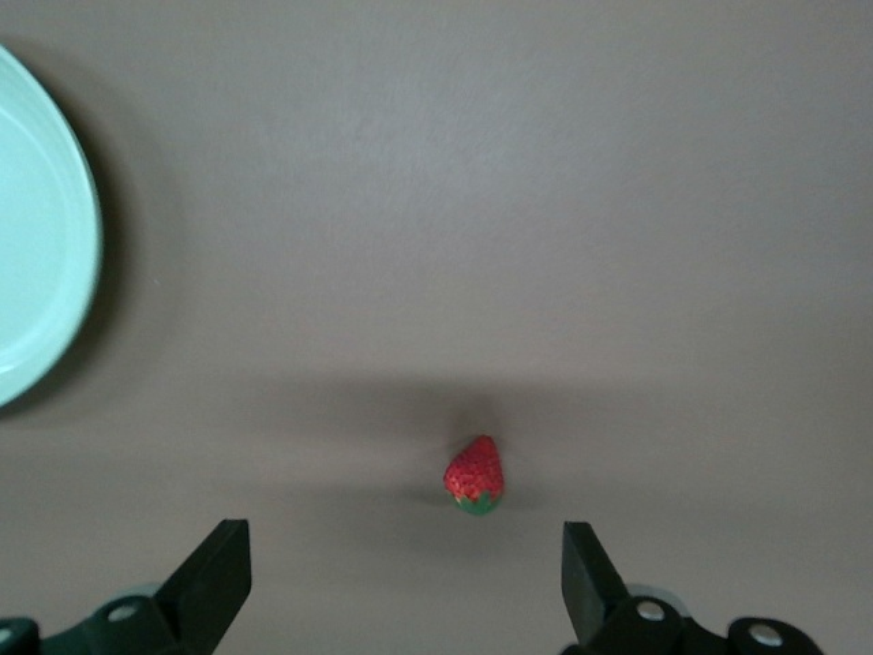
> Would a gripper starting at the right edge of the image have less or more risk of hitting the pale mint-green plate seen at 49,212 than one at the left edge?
less
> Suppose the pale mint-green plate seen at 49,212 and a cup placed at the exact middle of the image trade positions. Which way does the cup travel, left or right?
left
